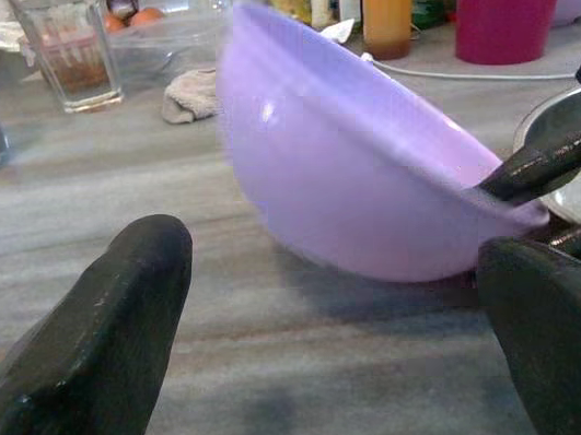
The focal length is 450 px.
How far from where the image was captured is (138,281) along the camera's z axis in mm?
72

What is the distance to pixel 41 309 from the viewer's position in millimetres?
204

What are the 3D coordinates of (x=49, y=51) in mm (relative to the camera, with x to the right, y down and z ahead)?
(-221, -152, 414)

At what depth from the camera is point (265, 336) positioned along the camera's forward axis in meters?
0.172

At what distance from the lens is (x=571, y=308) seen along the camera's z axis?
0.218ft

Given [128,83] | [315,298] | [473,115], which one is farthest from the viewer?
[128,83]

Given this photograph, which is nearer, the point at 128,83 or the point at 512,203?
the point at 512,203

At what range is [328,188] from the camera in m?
0.123

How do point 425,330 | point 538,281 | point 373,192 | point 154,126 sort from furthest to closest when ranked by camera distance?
point 154,126 → point 425,330 → point 373,192 → point 538,281

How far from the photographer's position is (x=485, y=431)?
12.9cm

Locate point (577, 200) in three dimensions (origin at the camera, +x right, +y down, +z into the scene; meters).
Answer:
(0.137, -0.008, 0.206)

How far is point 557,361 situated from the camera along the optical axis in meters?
0.070

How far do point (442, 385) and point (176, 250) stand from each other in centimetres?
10.3

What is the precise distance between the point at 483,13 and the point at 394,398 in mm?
373

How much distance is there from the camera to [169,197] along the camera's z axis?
0.275 metres

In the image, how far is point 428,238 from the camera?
132mm

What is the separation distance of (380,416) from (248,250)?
0.343 ft

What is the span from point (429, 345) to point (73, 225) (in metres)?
0.209

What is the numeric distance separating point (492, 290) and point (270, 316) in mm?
103

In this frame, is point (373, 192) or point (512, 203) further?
point (512, 203)

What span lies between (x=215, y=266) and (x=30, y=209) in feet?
0.499

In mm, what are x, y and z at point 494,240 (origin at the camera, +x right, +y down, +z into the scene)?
(45, 5, 95)

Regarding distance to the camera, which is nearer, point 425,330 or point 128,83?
point 425,330
